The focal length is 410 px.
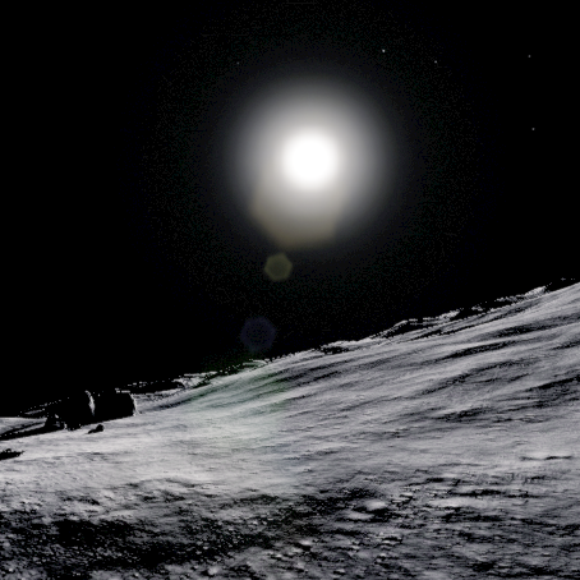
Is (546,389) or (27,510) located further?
(546,389)

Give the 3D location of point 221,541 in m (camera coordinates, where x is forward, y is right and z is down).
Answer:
(19.44, -3.38, 12.36)

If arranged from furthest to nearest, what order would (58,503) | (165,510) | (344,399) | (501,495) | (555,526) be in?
1. (344,399)
2. (58,503)
3. (165,510)
4. (501,495)
5. (555,526)

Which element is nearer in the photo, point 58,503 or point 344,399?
point 58,503

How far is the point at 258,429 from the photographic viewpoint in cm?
4547

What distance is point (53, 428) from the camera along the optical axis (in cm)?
4959

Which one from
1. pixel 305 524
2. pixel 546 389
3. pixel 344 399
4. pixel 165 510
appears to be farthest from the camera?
pixel 344 399

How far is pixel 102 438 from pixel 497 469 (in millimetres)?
52474

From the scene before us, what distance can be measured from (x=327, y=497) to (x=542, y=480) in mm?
10258

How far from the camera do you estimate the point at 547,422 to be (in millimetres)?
26982

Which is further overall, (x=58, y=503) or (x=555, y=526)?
(x=58, y=503)

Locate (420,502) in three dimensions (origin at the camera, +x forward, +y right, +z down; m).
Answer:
(19.34, 6.09, 10.16)

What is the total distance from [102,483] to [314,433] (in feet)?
59.4

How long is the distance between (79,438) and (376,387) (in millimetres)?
43500

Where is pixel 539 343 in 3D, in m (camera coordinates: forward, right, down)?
(61.50, 36.20, 8.24)

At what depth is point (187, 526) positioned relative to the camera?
21280 millimetres

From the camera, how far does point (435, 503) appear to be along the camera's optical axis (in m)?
18.9

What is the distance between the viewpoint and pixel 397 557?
1542 centimetres

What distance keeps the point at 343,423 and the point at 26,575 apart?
89.7 feet

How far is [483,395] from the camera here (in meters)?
38.4

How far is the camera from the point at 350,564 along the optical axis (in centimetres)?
1568

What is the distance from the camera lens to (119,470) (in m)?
32.5

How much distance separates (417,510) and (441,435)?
11.3m
